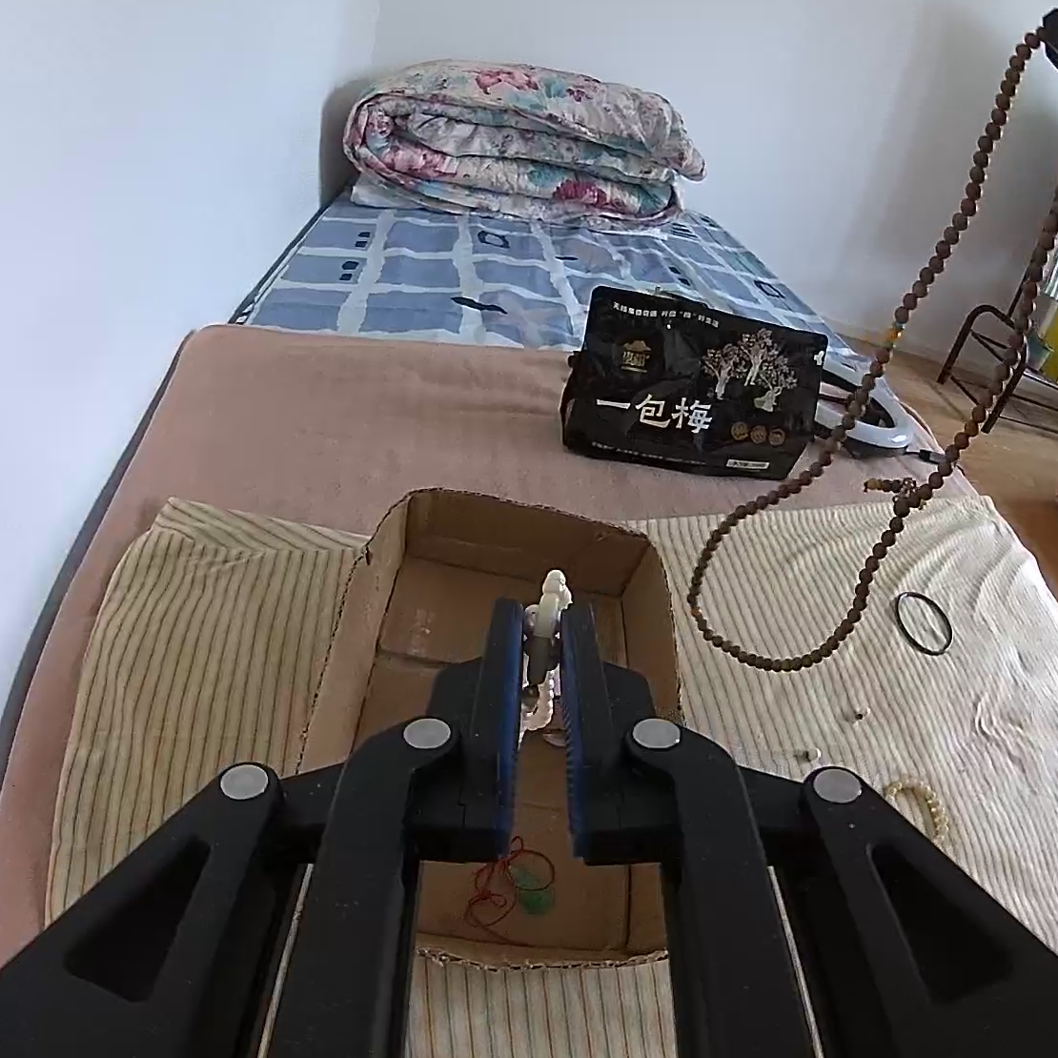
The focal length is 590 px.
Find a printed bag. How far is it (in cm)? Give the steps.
Location: (692, 388)
Edges: (679, 468), (705, 305)
Size in pixels = √((705 − 679)² + (468 − 305)²) = 165 px
Real size ≈ 15.0 cm
Distance = focal length × real size ÷ size in pixels = 590 × 15.0 ÷ 165 = 53.6 cm
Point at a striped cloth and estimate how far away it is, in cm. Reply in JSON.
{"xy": [183, 630], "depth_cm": 30.4}
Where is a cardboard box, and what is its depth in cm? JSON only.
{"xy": [364, 630], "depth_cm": 30.9}
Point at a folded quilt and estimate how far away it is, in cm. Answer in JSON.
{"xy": [515, 138], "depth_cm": 102.8}
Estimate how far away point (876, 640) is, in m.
0.41
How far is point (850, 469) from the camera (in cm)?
60.6
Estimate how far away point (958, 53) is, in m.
1.21
